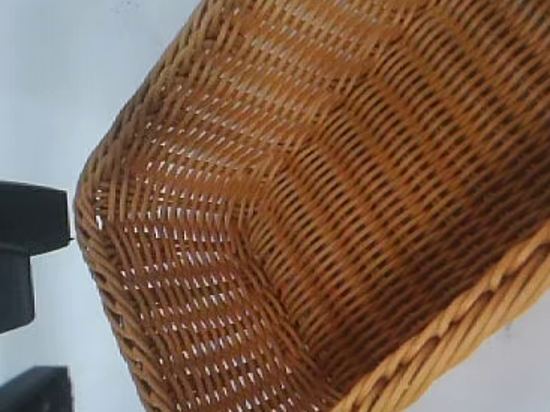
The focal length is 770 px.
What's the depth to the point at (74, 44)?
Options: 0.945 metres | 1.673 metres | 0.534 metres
0.534 metres

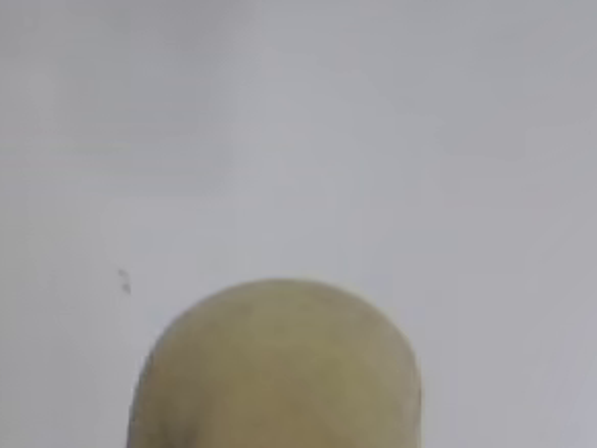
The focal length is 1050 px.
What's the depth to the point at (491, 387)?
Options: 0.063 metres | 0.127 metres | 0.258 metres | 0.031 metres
0.258 metres

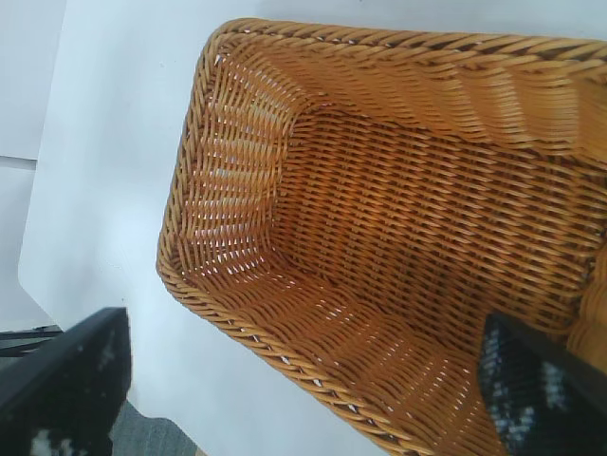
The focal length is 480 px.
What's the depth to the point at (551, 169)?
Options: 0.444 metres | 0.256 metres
0.256 metres

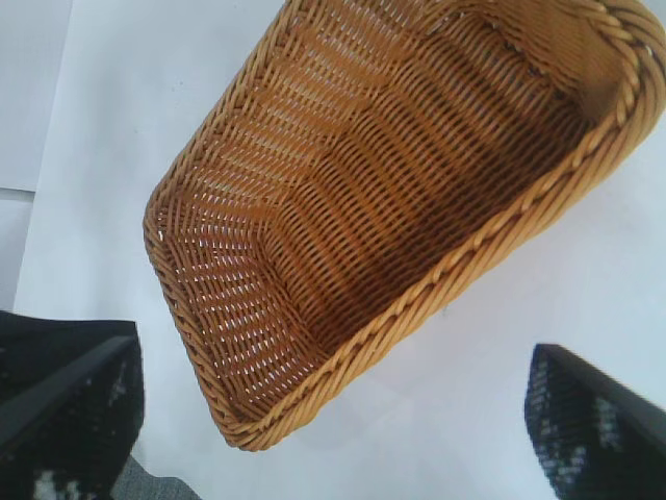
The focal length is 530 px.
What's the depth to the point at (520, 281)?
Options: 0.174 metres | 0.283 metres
0.283 metres

